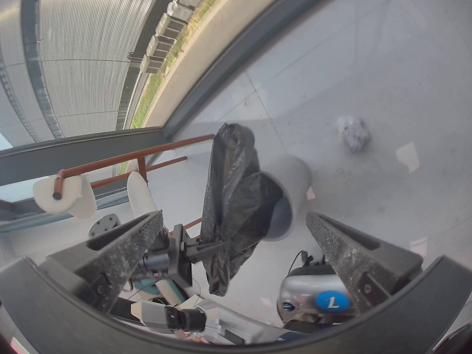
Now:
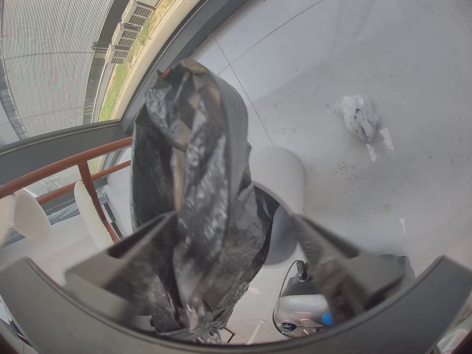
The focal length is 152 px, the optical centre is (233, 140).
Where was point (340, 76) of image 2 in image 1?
[338, 101]
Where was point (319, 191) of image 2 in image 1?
[322, 192]
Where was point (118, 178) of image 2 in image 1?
[154, 176]
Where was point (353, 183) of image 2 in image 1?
[349, 186]
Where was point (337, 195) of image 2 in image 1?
[337, 196]
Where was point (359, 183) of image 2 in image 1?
[355, 186]
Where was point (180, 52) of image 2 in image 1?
[217, 79]
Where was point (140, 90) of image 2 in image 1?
[182, 105]
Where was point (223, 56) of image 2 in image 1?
[251, 84]
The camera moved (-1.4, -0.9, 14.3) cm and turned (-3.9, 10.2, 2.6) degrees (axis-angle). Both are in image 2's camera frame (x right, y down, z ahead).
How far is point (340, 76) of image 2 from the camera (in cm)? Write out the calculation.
Match in image 1: (338, 101)
Lens distortion: too large to triangulate
Estimated depth ≈ 29.5 cm
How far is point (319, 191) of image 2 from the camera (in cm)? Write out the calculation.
Match in image 1: (322, 192)
Lens distortion: too large to triangulate
Estimated depth ≈ 37.2 cm
